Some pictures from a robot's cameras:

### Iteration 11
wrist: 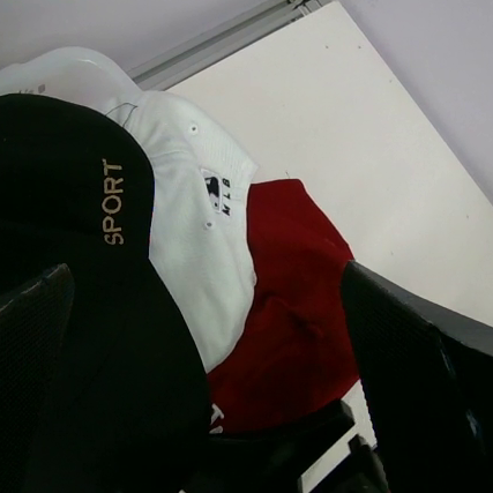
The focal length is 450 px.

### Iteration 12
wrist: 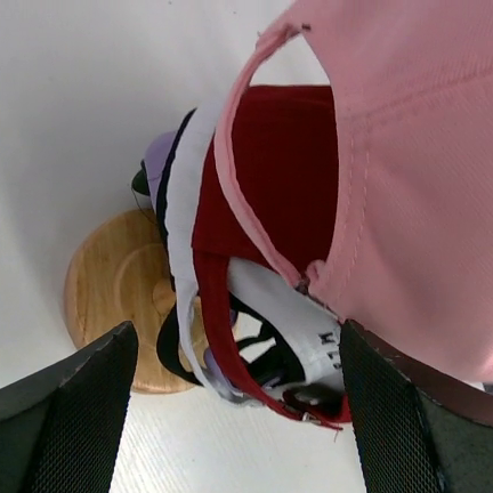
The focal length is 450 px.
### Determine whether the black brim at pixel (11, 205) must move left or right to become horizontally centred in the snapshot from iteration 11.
right

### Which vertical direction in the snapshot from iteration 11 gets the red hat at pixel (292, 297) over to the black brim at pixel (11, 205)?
up

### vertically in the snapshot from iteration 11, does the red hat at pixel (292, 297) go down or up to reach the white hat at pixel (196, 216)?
up

